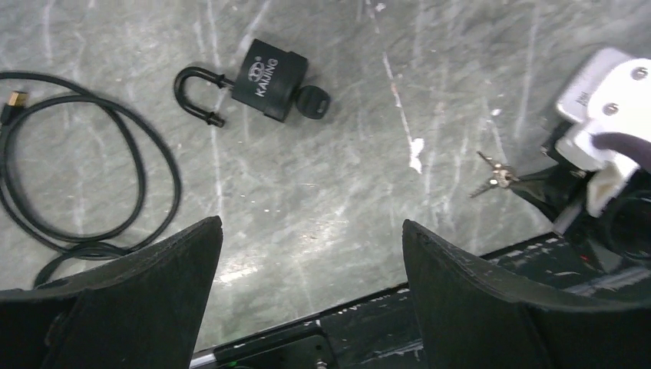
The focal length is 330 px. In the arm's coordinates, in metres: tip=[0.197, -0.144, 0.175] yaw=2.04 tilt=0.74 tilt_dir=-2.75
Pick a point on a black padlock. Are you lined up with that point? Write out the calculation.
Black padlock: at (270, 78)
Going straight down, the gripper lands at: (306, 179)
Error right in the image ≈ -0.029 m
Error up in the image ≈ 0.086 m
Image right, in the arm's axes = (cos(yaw), sin(yaw)) = (cos(2.04), sin(2.04)) = (-0.452, 0.892)
Image up, in the arm's axes = (-sin(yaw), cos(yaw)) = (-0.892, -0.452)
Move = error right * image right + error up * image up = -0.029 * (-0.452, 0.892) + 0.086 * (-0.892, -0.452) = (-0.064, -0.065) m
Goal = tip + move = (0.197, -0.144) + (-0.064, -0.065) = (0.133, -0.209) m
Distance to move = sqrt((-0.064)^2 + (-0.065)^2) = 0.091 m
Lined up (within 0.02 m)? 0.091 >= 0.02, so no
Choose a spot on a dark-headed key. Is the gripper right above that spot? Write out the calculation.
Dark-headed key: at (312, 101)
Going straight down, the gripper lands at: (306, 179)
Error right in the image ≈ 0.004 m
Error up in the image ≈ 0.070 m
Image right, in the arm's axes = (cos(yaw), sin(yaw)) = (cos(2.04), sin(2.04)) = (-0.452, 0.892)
Image up, in the arm's axes = (-sin(yaw), cos(yaw)) = (-0.892, -0.452)
Move = error right * image right + error up * image up = 0.004 * (-0.452, 0.892) + 0.070 * (-0.892, -0.452) = (-0.064, -0.028) m
Goal = tip + move = (0.197, -0.144) + (-0.064, -0.028) = (0.133, -0.172) m
Distance to move = sqrt((-0.064)^2 + (-0.028)^2) = 0.070 m
Lined up (within 0.02 m)? 0.070 >= 0.02, so no
